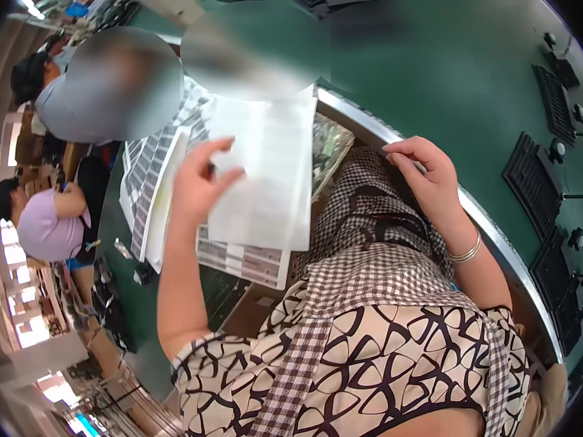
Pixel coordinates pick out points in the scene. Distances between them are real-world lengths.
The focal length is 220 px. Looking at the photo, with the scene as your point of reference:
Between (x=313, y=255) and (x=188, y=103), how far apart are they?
441 millimetres

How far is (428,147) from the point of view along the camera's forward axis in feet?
0.708

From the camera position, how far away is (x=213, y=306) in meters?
0.424

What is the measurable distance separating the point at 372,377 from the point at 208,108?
49.0cm

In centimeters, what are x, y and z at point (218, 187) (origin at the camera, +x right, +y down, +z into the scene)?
(-8.8, -3.8, 25.9)

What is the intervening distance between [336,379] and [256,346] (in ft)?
0.294

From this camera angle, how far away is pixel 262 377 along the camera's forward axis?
0.153 meters

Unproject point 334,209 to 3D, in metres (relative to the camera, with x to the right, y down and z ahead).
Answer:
(0.101, -0.020, 0.521)

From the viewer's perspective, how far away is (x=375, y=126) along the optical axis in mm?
333

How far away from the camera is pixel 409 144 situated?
0.741 ft

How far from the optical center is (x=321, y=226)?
0.510 metres

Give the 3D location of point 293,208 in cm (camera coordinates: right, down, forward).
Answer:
(0.4, -1.5, 34.5)

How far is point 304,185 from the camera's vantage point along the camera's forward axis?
1.109 ft

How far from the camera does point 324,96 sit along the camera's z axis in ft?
1.171

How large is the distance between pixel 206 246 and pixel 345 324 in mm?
315

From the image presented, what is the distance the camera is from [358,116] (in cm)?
34.0
